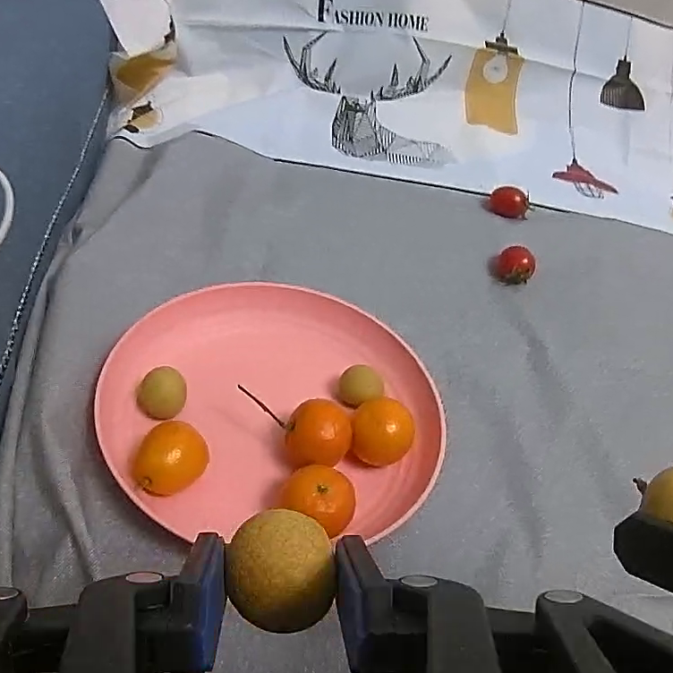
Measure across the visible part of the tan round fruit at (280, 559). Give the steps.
True span ≈ 2.6 cm
Opposite edges: (280, 509), (280, 633)
Span in pixels = 633 - 509 = 124 px
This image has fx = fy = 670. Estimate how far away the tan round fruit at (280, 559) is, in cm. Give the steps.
Depth = focal length * true span / span in pixels = 670 * 2.6 / 124 = 14.0 cm
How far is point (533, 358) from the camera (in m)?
0.462
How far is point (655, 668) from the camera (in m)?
0.076
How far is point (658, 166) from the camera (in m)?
0.671
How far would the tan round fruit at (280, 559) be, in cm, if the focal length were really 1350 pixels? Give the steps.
Depth = focal length * true span / span in pixels = 1350 * 2.6 / 124 = 28.3 cm
